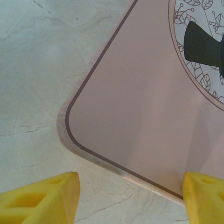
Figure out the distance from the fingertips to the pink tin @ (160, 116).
Roughly 42 mm.
